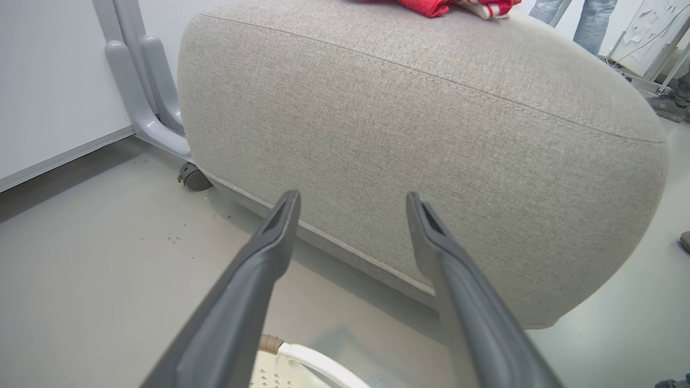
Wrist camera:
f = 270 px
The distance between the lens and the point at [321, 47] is 248 millimetres.
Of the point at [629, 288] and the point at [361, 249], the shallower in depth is the point at [361, 249].
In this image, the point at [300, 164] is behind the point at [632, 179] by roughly 100 millimetres.
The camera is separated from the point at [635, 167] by 188 millimetres.
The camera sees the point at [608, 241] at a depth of 206 millimetres.
